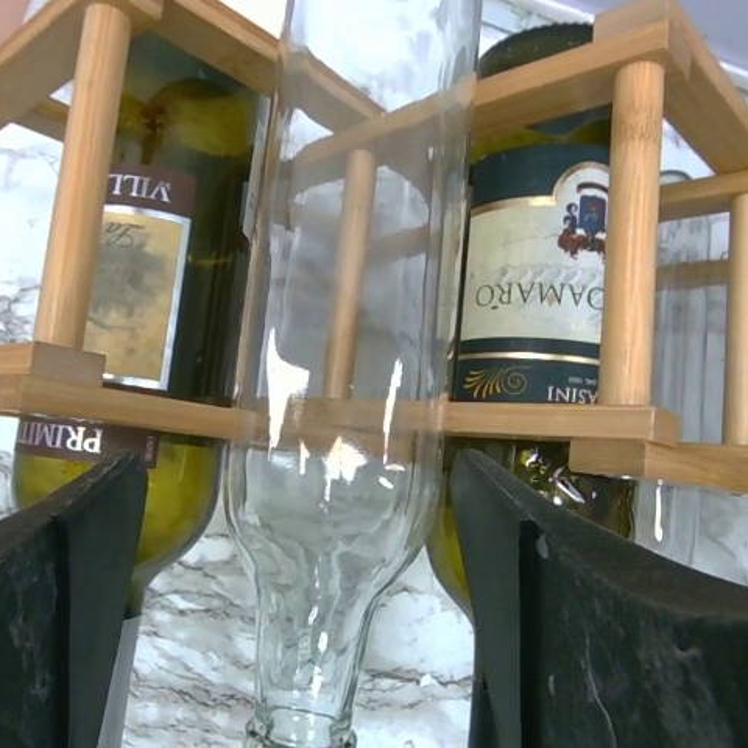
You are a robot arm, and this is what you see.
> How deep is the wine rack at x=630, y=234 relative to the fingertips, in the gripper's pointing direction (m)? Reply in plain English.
0.062 meters from the fingertips.
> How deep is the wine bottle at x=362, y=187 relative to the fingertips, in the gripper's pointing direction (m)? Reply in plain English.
0.081 meters from the fingertips.
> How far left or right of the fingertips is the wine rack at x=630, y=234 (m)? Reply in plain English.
0.086 meters right, approximately.
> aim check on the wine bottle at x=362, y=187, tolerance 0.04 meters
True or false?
True.
